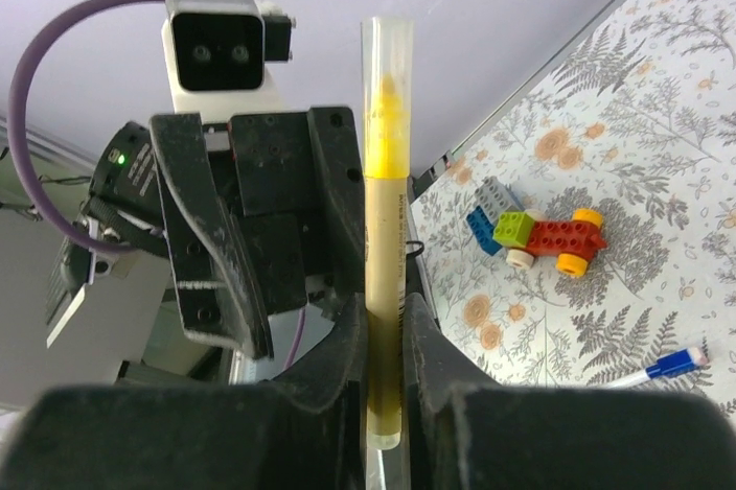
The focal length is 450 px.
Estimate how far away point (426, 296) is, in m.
0.60
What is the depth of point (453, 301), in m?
0.56
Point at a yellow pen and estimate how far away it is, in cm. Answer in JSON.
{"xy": [386, 30], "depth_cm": 10.6}
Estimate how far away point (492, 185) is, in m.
0.53
